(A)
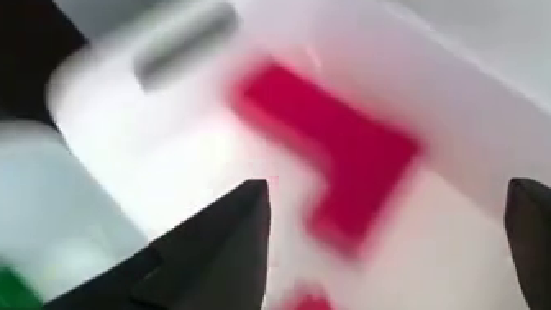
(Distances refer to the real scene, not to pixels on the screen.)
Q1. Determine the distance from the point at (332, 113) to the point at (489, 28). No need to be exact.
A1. In the real scene, the point at (332, 113) and the point at (489, 28) are separated by 159 mm, point to point.

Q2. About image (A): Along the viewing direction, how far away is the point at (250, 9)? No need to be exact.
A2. The estimated depth of the point at (250, 9) from the camera is 260 mm.

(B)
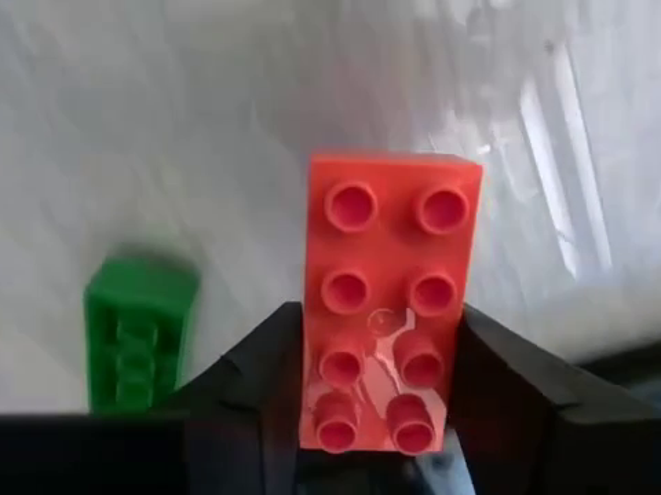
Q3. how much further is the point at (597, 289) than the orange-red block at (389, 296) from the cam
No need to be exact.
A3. The depth of the point at (597, 289) exceeds that of the orange-red block at (389, 296) by 77 mm.

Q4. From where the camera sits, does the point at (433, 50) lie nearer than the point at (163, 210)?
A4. yes

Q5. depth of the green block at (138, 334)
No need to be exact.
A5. The green block at (138, 334) lies at roughly 147 mm from the camera.

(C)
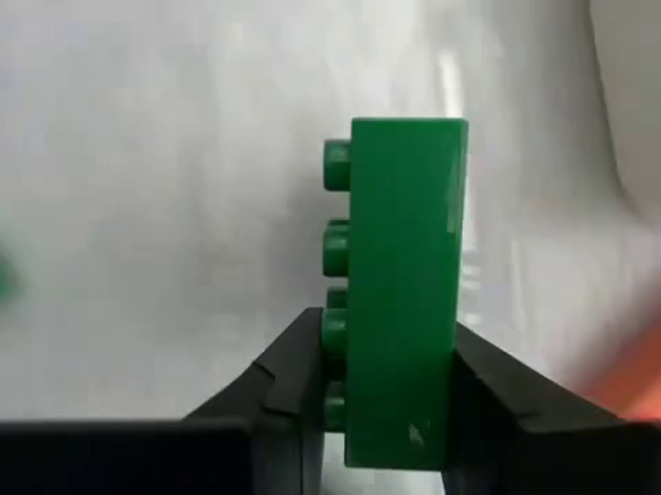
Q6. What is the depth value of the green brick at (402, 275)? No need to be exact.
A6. Measured from the camera, the green brick at (402, 275) is 78 mm away.

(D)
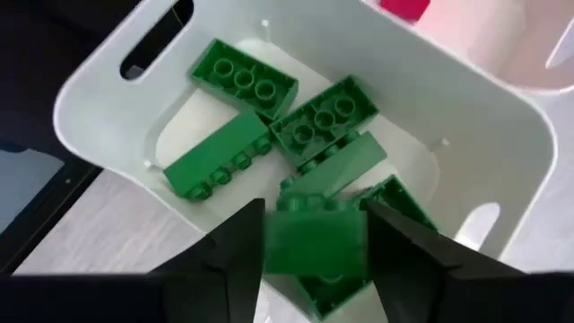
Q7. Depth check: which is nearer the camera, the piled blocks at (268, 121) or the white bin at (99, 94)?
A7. Of the piled blocks at (268, 121) and the white bin at (99, 94), the camera is closer to the white bin.

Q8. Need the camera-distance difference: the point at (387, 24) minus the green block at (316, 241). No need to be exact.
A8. The point at (387, 24) sits deeper in the scene than the green block at (316, 241), by 48 mm.

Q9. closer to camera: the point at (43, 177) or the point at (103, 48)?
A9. Of the two, the point at (43, 177) and the point at (103, 48), the one nearest the camera is the point at (103, 48).

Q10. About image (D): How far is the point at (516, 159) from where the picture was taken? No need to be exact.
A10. The point at (516, 159) has a depth from the camera of 141 mm.

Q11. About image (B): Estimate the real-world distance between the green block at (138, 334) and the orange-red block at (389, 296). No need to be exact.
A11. The direct distance between the green block at (138, 334) and the orange-red block at (389, 296) works out to 99 mm.

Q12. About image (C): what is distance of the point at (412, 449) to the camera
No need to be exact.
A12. Looking through the camera, the point at (412, 449) is about 81 mm away.

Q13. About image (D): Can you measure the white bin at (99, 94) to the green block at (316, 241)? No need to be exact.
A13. The Euclidean distance from the white bin at (99, 94) to the green block at (316, 241) measures 128 mm.

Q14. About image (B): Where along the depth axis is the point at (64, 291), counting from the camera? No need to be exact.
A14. Looking through the camera, the point at (64, 291) is about 166 mm away.

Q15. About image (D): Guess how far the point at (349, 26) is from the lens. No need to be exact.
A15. The point at (349, 26) lies at roughly 156 mm from the camera.

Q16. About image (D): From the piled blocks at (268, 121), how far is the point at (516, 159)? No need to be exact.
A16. The vector from the piled blocks at (268, 121) to the point at (516, 159) has a length of 132 mm.

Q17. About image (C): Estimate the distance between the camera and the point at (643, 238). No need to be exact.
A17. From where the picture was taken, the point at (643, 238) is about 145 mm away.

